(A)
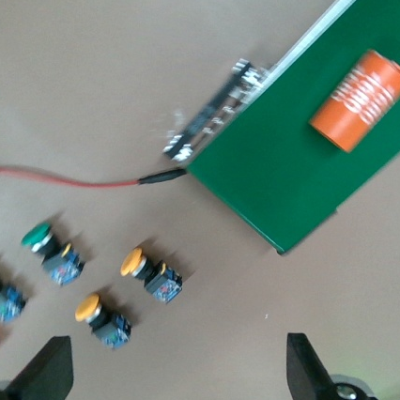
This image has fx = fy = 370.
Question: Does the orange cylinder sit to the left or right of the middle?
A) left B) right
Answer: B

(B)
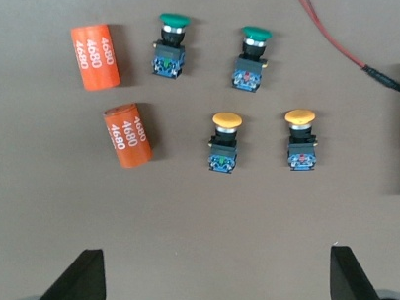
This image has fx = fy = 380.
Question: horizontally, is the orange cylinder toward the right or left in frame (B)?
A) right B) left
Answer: B

